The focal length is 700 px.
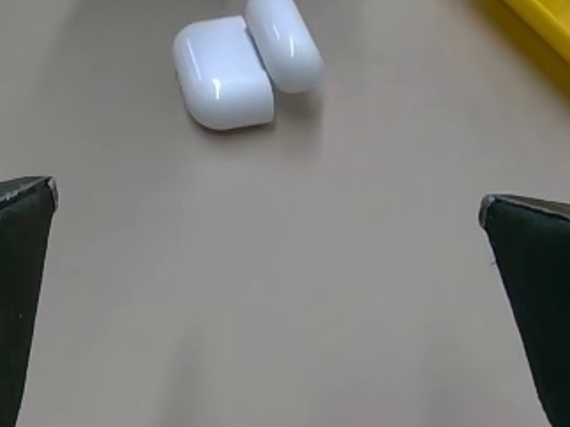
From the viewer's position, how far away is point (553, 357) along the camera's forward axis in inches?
3.46

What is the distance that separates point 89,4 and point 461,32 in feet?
0.494

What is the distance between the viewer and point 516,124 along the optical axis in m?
0.256

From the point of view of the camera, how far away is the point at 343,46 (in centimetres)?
27.2

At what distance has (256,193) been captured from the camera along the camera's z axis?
0.230 meters

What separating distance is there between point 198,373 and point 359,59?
13.8cm

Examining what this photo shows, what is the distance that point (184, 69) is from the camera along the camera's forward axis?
0.788 ft

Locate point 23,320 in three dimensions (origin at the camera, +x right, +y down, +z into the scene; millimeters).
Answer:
(-32, 13, 85)

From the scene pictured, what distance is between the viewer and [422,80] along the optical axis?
0.265m

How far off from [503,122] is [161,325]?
142 mm

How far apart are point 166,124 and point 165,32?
48 mm

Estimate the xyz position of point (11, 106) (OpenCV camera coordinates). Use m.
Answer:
(-0.097, -0.038, 0.236)

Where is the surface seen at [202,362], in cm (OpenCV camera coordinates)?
(-2.3, 4.1, 19.4)

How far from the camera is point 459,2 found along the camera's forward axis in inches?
11.55

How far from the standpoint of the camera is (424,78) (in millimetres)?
265

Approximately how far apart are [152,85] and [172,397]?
0.382 feet

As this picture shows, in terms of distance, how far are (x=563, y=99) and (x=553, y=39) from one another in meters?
0.023

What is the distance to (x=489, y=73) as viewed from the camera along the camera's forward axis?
27.0 centimetres
